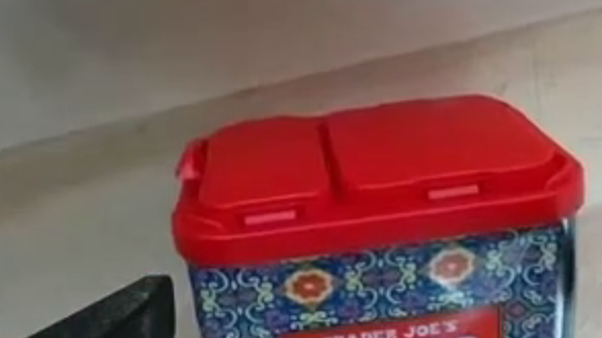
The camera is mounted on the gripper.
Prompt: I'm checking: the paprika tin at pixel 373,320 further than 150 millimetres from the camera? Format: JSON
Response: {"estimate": false}

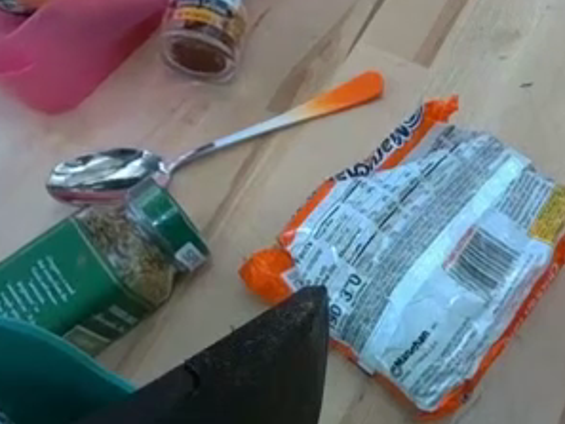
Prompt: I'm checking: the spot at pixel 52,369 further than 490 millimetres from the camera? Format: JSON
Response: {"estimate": false}

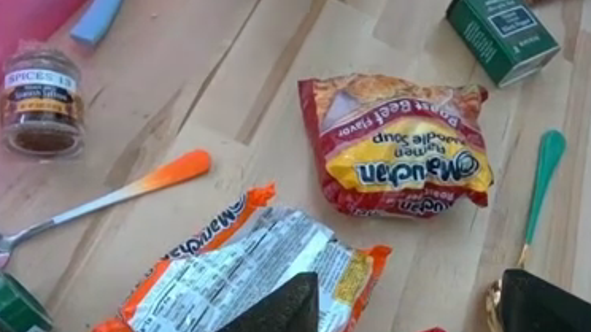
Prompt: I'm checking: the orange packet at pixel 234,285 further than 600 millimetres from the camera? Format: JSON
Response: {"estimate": false}

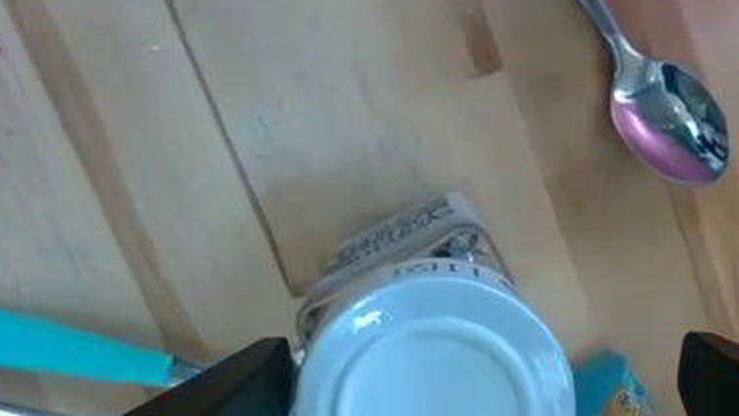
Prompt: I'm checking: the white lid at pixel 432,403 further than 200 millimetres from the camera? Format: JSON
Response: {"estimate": false}

